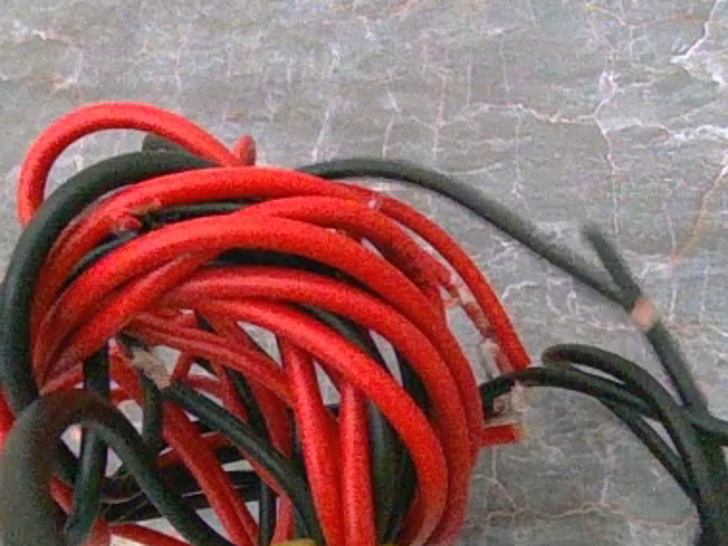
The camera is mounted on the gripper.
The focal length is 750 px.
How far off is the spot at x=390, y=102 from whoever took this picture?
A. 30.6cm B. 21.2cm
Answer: B
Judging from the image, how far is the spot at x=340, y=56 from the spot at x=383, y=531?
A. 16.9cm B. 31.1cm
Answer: A
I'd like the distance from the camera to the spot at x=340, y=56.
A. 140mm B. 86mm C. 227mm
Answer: C
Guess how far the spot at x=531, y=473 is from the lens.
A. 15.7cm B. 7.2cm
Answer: A
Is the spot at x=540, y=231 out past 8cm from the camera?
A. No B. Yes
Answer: B
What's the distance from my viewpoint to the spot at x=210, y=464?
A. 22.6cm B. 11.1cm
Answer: B
